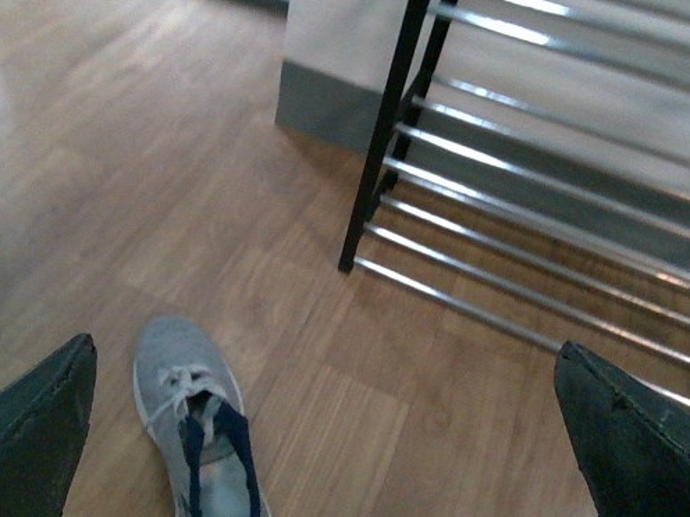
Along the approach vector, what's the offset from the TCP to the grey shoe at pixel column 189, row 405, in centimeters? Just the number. 28
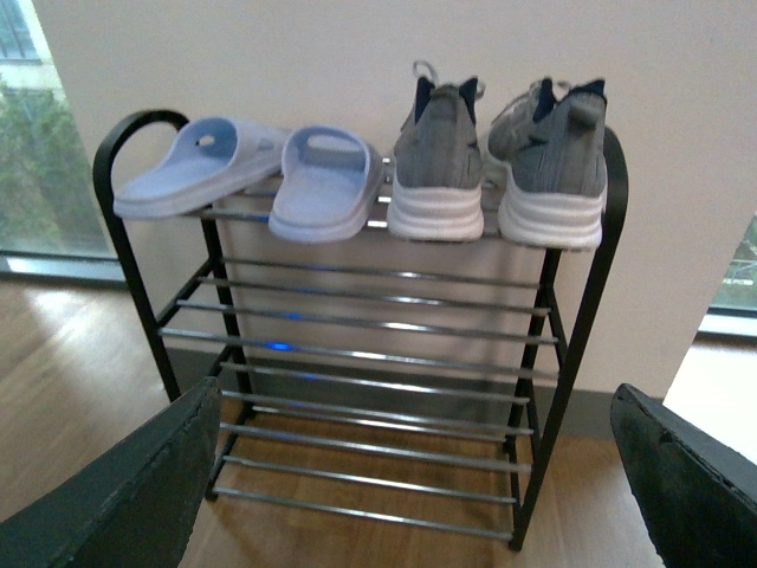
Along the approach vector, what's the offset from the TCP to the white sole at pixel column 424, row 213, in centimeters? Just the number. 28
